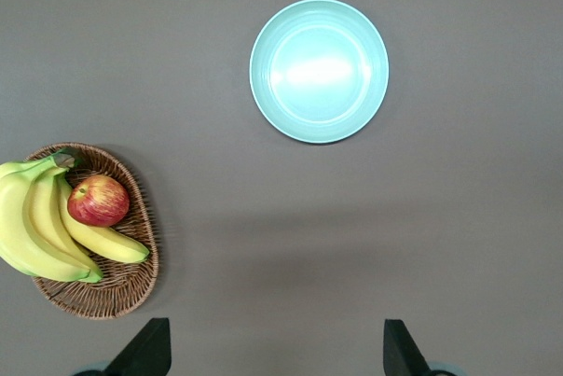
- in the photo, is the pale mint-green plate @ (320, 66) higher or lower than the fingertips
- The pale mint-green plate @ (320, 66) is higher in the photo.
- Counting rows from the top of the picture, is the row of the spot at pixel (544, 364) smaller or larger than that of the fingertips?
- The row number is larger for the spot at pixel (544, 364).
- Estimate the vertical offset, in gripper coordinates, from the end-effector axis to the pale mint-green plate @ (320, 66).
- Shift 8.2 inches up.
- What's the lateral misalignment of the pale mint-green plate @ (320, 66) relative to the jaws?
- Approximately 1.5 inches to the right.
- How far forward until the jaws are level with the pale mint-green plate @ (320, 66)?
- About 15.1 inches, forward only.
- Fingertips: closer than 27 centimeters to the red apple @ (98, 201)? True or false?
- False
